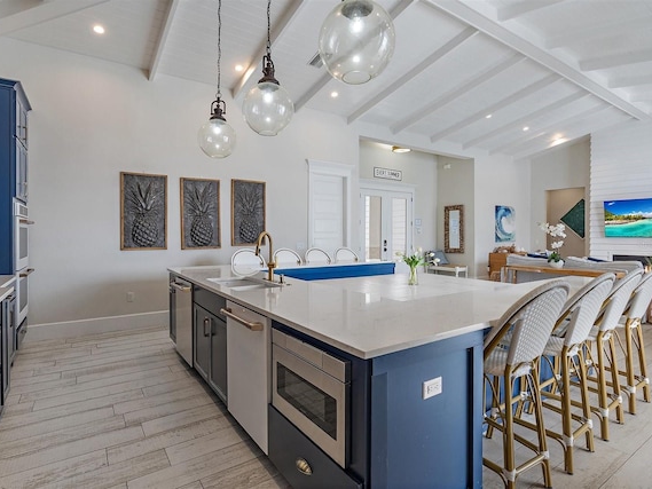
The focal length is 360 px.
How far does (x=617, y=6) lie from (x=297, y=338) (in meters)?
5.34

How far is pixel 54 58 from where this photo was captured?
4.12m

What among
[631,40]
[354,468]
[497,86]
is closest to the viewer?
[354,468]

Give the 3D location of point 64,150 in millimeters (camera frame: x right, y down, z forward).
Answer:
(-3122, -1123, 4196)

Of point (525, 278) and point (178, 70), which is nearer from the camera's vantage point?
point (178, 70)

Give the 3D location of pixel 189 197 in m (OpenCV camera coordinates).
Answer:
(-1.91, -0.66, 4.97)

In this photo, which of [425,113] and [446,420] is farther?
[425,113]

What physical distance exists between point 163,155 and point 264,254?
6.62ft

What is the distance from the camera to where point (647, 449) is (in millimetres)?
2125

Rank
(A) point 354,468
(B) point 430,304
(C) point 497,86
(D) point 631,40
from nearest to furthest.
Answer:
(A) point 354,468
(B) point 430,304
(D) point 631,40
(C) point 497,86

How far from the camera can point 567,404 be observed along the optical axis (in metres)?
1.96

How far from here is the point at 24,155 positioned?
140 inches

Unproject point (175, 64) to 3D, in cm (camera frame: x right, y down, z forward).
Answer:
(-196, -235, 464)

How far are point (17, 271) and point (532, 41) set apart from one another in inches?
253

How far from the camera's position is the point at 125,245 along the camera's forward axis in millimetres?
4562

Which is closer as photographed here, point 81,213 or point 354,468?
point 354,468

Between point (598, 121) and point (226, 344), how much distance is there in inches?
366

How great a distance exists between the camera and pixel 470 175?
8.71m

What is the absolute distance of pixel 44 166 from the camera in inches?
161

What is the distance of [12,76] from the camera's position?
390 cm

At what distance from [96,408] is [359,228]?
5.29m

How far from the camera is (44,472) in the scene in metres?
1.83

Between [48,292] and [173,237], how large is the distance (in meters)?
1.54
